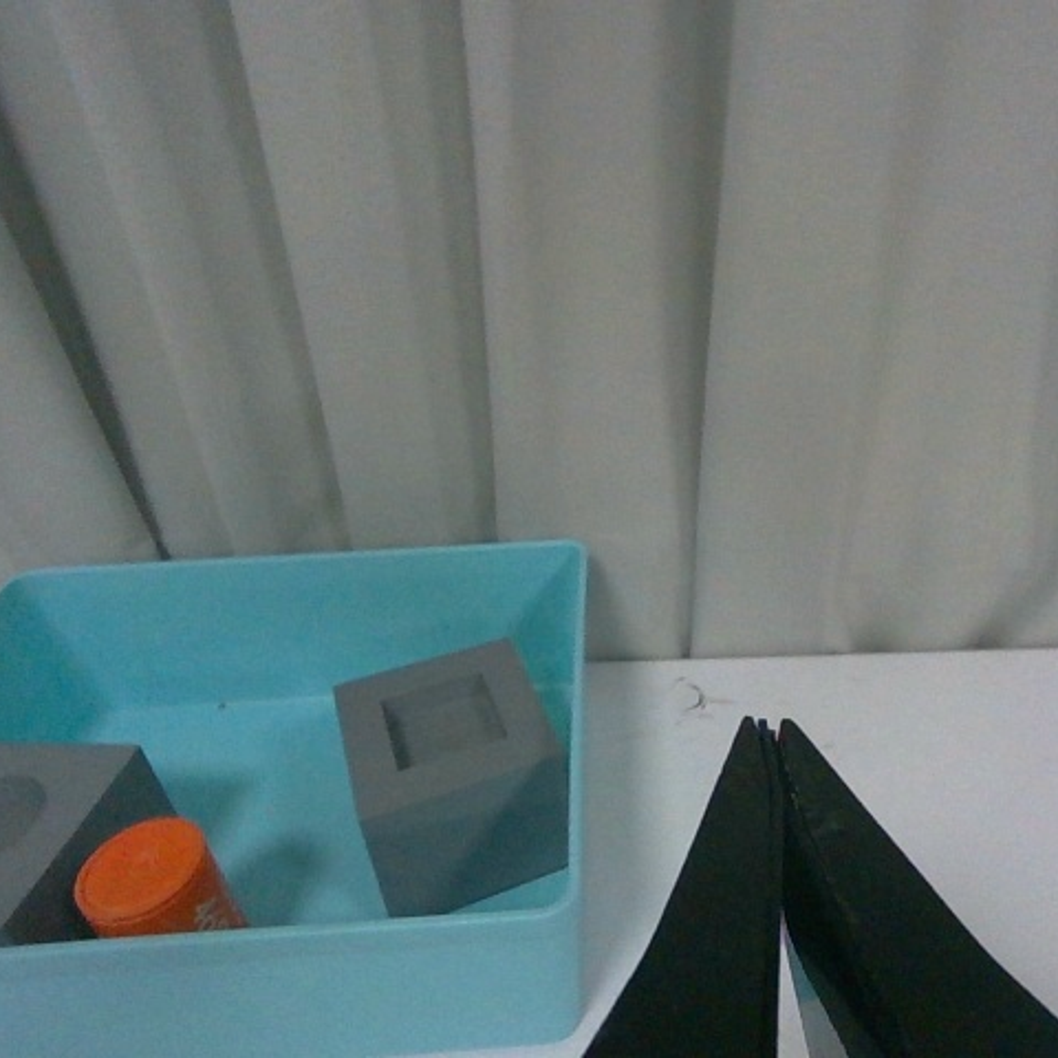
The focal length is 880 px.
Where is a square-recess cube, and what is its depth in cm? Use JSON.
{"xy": [457, 765], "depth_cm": 38.3}
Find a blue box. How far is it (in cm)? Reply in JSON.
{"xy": [203, 662], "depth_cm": 52.0}
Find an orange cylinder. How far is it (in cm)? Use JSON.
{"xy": [155, 880], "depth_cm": 33.6}
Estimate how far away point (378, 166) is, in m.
0.38
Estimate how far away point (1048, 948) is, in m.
0.40
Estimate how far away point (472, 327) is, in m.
0.44
